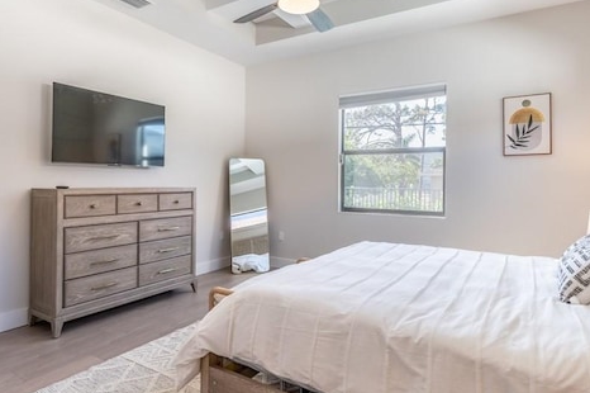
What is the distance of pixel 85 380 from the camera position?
215 cm

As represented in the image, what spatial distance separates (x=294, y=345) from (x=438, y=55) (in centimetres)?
360

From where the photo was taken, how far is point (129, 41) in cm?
366

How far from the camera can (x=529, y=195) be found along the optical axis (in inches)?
144

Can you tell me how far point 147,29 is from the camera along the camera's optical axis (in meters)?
3.82

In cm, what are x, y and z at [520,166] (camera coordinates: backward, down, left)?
(-369, -30, -218)

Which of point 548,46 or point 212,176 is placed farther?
point 212,176

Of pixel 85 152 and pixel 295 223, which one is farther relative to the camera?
pixel 295 223

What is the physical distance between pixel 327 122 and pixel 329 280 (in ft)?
10.3

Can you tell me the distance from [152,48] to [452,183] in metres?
3.52

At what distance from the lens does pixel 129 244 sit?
3.23m

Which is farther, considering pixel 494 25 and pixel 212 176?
pixel 212 176

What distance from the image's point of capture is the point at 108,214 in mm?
3052

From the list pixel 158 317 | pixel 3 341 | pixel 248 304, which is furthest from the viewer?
pixel 158 317

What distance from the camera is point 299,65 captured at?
4832mm

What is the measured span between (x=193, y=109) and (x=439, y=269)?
3.43m

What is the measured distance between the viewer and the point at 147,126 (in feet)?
12.3

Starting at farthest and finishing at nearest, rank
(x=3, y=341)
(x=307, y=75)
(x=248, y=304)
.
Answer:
(x=307, y=75), (x=3, y=341), (x=248, y=304)

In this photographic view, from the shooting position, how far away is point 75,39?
3.20 m

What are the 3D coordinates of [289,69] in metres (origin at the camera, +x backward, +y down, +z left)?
(-4.91, -1.71, 0.08)

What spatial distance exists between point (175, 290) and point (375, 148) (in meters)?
2.79

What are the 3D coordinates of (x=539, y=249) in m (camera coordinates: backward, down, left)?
(-3.66, 0.49, -2.32)

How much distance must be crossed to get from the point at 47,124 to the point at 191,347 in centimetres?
247
